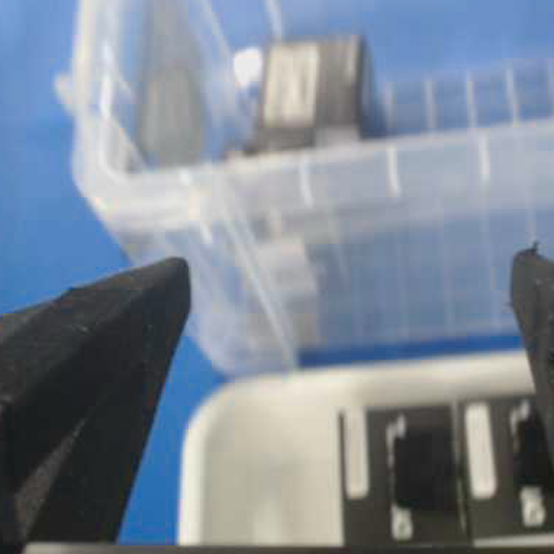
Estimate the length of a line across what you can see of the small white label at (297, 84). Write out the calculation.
Physical size ≈ 2.6 cm
Edge pixels: (267, 83), (316, 86)
Size in pixels = √((316 - 267)² + (86 - 83)²) = 49 px
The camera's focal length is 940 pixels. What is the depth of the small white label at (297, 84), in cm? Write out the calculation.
Depth = focal length · physical size / size in pixels = 940 · 2.6 / 49 = 49.9 cm
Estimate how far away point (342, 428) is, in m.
0.38
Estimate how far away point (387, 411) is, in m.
0.39
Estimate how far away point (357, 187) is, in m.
0.33
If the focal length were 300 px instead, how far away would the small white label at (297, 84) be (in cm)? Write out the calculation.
Depth = focal length · physical size / size in pixels = 300 · 2.6 / 49 = 15.9 cm
